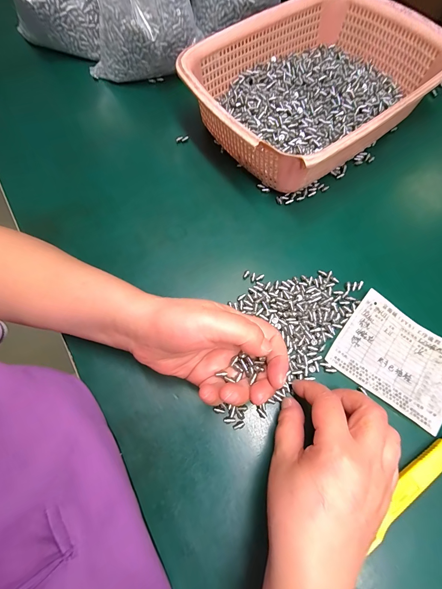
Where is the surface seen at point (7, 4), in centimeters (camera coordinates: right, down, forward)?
(-37.9, -51.2, 51.8)

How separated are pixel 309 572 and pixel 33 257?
294 mm

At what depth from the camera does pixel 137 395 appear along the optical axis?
0.250 metres

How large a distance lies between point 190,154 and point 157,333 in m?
0.292

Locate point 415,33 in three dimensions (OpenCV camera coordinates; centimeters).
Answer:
(23.8, -32.0, 35.0)

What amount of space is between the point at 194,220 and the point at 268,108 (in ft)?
0.545

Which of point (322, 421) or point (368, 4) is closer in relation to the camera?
point (322, 421)

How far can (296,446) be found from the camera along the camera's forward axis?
20.4cm

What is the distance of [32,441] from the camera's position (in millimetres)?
180

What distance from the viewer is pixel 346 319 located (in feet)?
0.901

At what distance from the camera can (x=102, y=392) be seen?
251 mm

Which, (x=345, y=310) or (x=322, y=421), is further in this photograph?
(x=345, y=310)

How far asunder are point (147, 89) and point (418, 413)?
52.7 cm

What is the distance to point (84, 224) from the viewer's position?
1.051 feet

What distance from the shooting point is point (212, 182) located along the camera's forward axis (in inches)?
14.01

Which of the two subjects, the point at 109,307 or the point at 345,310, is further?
the point at 345,310

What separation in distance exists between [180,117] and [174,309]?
345 mm

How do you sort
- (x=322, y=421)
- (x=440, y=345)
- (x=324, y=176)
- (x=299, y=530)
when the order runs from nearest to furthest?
(x=299, y=530) < (x=322, y=421) < (x=440, y=345) < (x=324, y=176)

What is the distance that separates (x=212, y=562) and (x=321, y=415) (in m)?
0.140

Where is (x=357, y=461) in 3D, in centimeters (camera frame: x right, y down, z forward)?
(8.7, 10.7, 17.3)

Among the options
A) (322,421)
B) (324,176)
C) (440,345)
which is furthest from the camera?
(324,176)

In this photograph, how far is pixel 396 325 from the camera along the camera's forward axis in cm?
27.4

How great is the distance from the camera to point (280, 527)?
6.66 inches
